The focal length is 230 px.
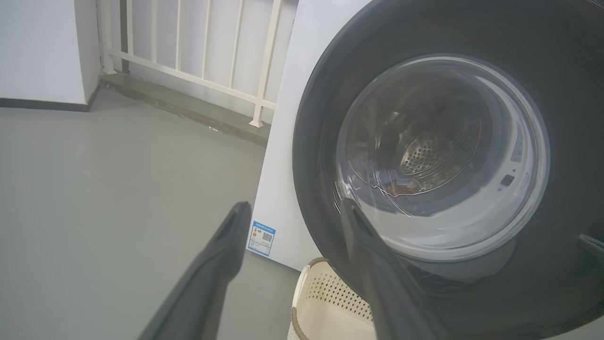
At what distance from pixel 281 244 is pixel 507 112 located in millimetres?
545

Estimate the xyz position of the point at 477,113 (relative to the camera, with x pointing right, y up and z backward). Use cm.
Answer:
(30.9, 8.8, -39.3)

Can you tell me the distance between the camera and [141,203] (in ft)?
2.328

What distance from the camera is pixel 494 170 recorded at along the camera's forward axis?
1.381 feet

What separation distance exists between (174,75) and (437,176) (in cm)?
133.7

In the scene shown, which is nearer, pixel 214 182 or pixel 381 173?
pixel 381 173

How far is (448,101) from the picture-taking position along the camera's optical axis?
0.406 meters

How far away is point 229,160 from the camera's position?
3.453ft

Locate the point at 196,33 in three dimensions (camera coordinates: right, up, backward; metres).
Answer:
(-0.516, 0.640, -1.110)

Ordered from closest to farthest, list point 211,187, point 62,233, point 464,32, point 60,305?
point 464,32
point 60,305
point 62,233
point 211,187

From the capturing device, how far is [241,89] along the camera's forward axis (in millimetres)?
1190

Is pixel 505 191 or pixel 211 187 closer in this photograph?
pixel 505 191

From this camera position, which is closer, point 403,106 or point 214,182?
point 403,106

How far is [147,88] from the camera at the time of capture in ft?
4.317

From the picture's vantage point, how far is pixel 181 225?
2.230 feet

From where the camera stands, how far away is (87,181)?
0.725m

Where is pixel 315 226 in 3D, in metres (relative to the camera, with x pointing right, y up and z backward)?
(0.032, -0.134, -0.492)

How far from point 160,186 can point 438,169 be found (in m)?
0.842

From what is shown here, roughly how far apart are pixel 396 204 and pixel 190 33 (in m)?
1.219

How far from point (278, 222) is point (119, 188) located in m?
0.567

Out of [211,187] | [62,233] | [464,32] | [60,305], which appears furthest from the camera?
[211,187]

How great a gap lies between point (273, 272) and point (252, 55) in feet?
3.135

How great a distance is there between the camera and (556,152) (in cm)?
34.3
